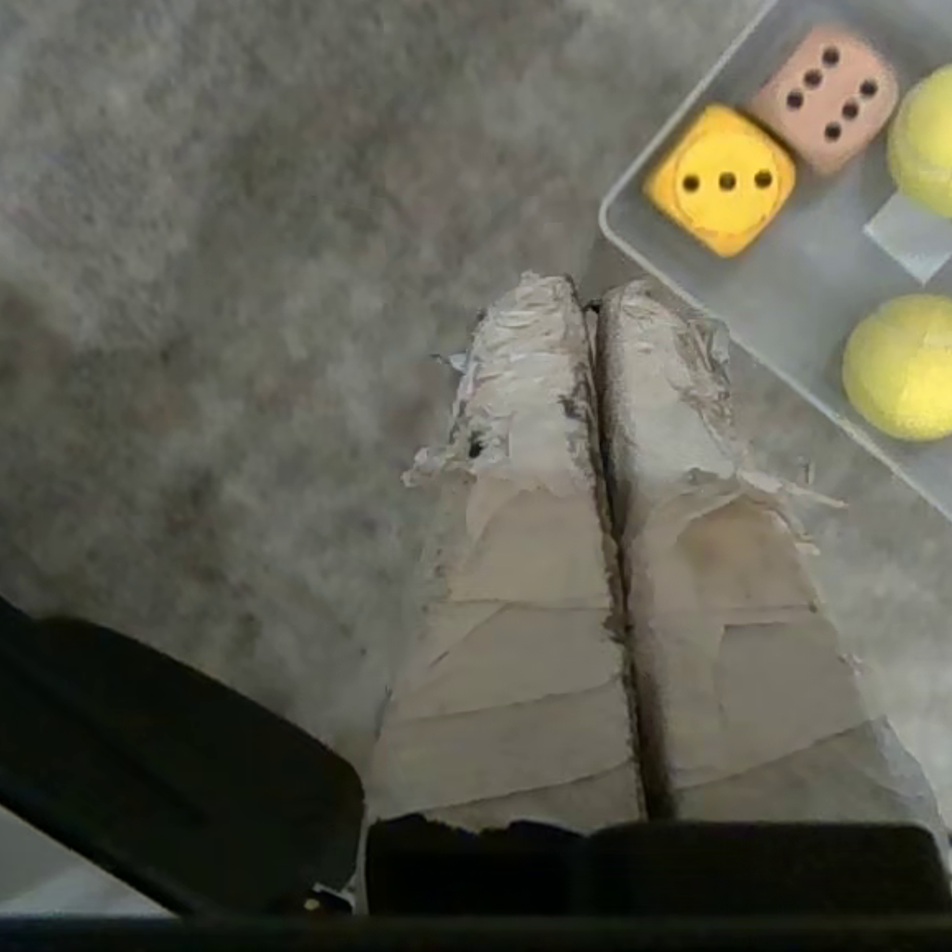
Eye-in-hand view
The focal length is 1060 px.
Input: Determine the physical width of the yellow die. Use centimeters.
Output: About 5.1 cm.
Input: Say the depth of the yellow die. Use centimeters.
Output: About 44.5 cm.
